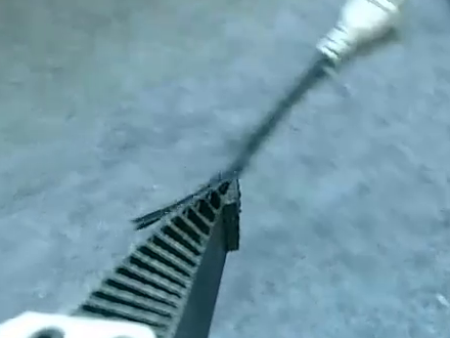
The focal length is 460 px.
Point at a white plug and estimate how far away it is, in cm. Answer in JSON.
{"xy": [368, 14], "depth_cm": 21.9}
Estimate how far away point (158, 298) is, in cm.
8.7
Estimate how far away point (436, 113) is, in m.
0.201
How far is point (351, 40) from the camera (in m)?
0.220
